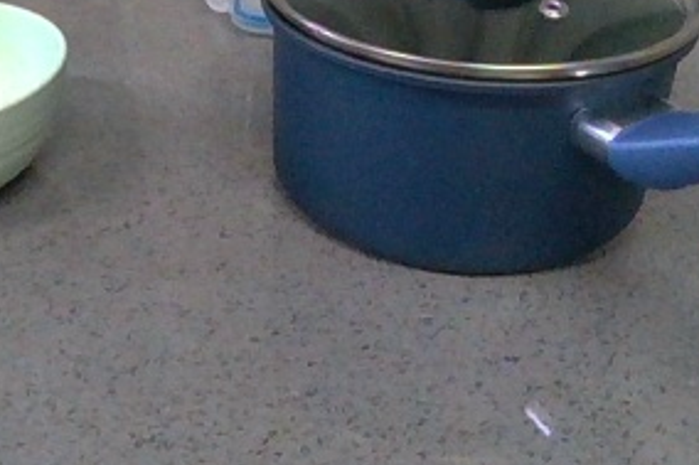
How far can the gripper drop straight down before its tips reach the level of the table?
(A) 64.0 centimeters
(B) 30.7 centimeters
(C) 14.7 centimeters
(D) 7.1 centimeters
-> (C) 14.7 centimeters
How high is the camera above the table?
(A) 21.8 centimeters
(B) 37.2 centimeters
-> (A) 21.8 centimeters
